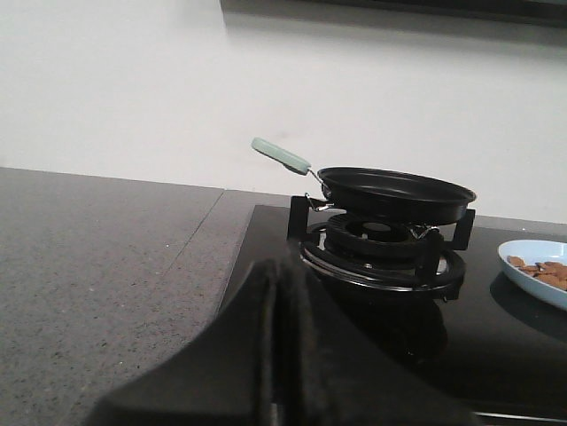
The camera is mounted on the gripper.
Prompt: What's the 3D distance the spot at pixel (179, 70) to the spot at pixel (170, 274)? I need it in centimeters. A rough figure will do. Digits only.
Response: 41

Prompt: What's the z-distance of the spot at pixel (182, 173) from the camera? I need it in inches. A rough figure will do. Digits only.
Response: 30

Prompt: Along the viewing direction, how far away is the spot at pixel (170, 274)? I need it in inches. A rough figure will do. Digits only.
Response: 16

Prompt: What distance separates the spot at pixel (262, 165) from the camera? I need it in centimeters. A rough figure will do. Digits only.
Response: 75

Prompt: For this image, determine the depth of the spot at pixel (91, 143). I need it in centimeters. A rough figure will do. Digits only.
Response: 74

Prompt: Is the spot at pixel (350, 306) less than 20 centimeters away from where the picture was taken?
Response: No

